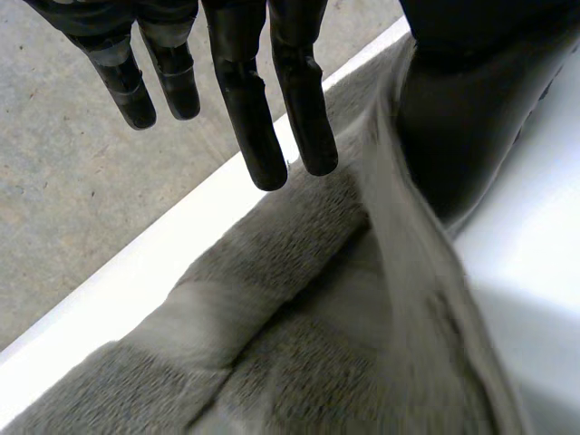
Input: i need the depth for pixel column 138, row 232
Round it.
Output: 62cm
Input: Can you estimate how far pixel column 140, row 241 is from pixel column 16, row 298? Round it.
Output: 20cm
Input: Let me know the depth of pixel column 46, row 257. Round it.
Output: 56cm
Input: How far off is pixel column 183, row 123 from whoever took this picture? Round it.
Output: 63cm
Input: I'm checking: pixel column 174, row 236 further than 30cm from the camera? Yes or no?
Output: Yes
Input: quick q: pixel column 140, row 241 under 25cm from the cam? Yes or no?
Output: No
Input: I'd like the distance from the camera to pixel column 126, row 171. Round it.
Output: 60cm
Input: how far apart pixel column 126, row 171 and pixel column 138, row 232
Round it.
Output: 11cm
